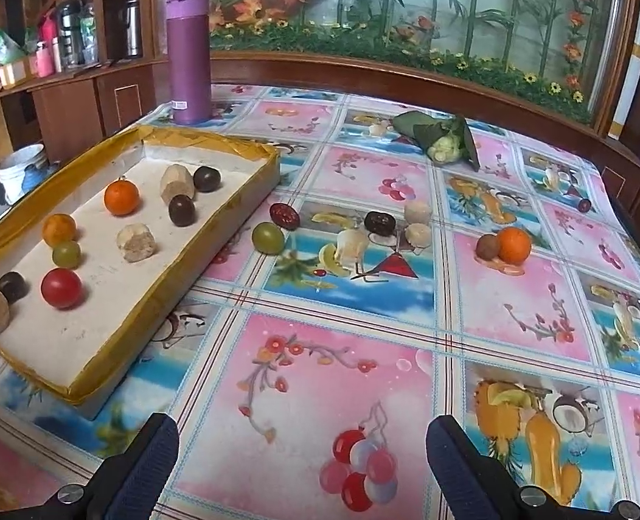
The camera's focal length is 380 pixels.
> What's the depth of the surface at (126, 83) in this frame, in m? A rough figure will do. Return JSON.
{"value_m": 1.26}
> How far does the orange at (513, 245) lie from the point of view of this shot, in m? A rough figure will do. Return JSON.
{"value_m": 0.30}
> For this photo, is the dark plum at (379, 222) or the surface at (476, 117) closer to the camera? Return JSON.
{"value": "dark plum at (379, 222)"}
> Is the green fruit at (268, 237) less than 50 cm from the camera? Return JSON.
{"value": true}
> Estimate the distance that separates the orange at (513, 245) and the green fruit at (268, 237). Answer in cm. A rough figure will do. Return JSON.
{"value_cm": 21}
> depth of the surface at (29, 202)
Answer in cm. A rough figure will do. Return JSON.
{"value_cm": 26}
